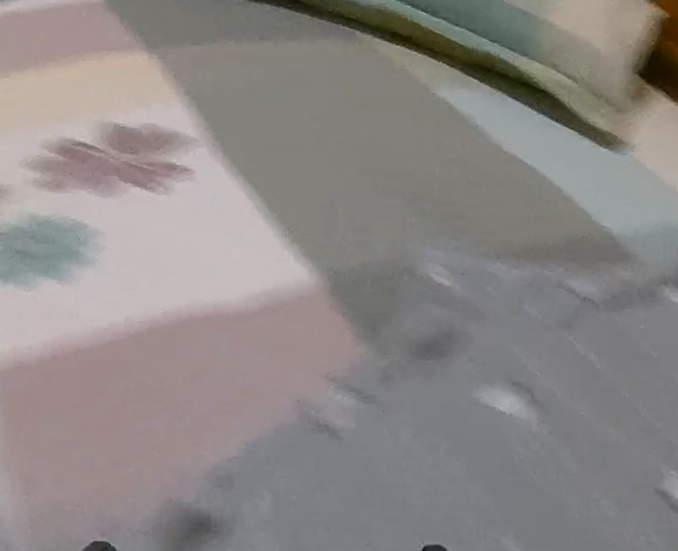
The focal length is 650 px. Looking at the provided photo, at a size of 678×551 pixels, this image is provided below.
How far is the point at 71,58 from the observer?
550 millimetres

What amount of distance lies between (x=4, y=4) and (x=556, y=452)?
0.791 meters

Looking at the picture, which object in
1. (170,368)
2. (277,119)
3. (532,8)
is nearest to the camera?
(170,368)

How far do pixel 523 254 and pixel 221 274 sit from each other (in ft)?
0.629

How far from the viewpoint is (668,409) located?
0.309 metres

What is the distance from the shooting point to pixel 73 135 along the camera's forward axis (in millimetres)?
430

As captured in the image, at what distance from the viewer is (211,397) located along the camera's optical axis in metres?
0.265

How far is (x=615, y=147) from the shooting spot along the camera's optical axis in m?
0.611

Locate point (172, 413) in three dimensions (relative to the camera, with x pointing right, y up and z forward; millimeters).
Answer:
(-69, -56, 254)

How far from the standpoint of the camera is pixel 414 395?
279mm

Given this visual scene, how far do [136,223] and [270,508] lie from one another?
0.657 ft

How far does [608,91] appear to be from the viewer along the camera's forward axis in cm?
60.0

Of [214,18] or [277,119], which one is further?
[214,18]

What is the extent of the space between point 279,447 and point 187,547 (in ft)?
0.183

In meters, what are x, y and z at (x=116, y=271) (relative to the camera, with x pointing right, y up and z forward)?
(-0.115, 0.005, 0.321)

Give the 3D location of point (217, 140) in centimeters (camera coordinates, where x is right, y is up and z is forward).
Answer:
(-8.5, 9.9, 45.1)

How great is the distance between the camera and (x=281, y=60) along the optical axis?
1.959 ft

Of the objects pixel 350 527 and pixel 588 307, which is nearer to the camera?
pixel 350 527

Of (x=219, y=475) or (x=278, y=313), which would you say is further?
(x=278, y=313)

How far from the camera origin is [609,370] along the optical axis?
0.322 metres

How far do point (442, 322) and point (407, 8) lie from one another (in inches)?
19.07

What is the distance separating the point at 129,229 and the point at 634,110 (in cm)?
64.8

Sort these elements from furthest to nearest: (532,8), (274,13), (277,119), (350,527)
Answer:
1. (274,13)
2. (532,8)
3. (277,119)
4. (350,527)
